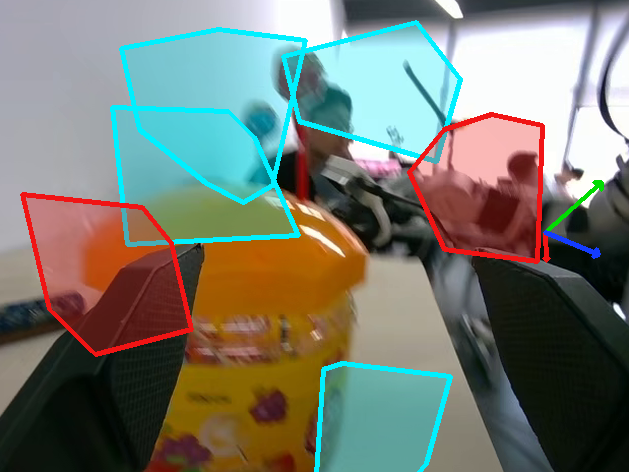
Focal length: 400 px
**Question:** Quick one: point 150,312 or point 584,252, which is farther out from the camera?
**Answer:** point 584,252

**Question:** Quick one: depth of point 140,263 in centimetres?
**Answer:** 7.8 centimetres

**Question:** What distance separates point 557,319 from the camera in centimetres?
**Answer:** 6.9 centimetres

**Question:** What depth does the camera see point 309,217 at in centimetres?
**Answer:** 18.9 centimetres

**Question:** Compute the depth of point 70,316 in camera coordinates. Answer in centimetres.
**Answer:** 50.7 centimetres

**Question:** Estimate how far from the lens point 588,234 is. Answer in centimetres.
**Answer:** 39.8 centimetres

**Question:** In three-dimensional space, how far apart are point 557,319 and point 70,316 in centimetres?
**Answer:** 57.0 centimetres

